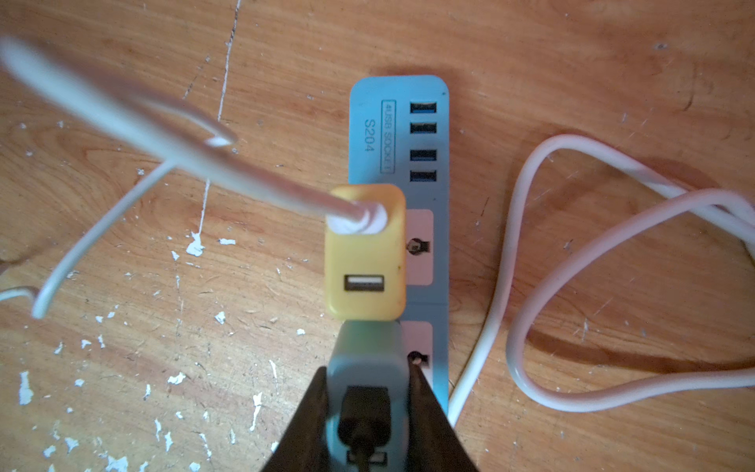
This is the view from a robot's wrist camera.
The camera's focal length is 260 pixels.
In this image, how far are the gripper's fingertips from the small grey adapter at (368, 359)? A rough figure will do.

20 mm

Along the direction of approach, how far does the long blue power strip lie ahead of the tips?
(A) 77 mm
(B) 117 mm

A

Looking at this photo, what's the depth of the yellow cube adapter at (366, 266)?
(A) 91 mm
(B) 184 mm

A

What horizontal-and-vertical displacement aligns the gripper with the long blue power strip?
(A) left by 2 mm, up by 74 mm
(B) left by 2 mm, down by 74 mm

A

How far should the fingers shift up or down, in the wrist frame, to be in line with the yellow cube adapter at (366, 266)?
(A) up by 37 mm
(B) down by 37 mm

A

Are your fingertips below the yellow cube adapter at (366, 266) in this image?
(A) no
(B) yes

B

